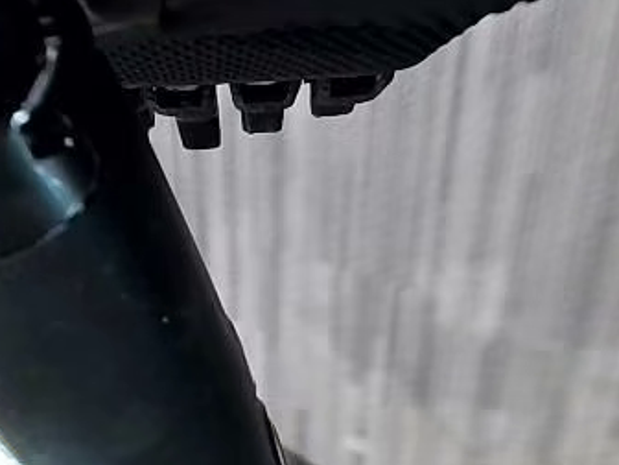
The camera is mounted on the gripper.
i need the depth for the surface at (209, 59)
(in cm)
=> approximately 7 cm
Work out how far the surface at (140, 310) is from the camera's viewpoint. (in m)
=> approximately 0.06 m
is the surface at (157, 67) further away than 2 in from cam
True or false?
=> true
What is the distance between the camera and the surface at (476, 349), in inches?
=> approximately 27 in
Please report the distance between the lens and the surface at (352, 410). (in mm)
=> approximately 813 mm
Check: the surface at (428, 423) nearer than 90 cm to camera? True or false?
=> true
